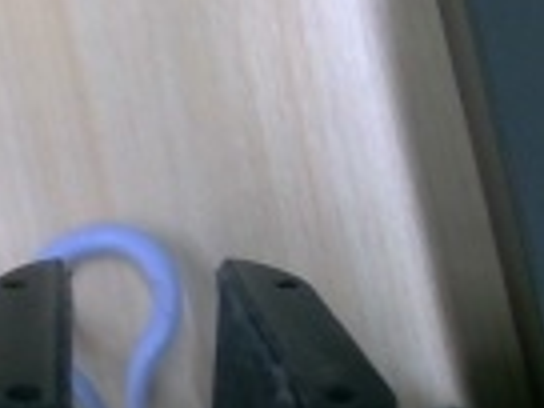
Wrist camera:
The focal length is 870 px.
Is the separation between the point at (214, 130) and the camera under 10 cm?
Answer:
No
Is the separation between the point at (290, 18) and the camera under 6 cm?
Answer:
No
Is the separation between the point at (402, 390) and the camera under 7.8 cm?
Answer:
No
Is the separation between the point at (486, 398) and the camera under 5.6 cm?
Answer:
No
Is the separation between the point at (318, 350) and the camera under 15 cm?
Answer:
Yes
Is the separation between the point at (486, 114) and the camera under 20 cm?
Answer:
Yes
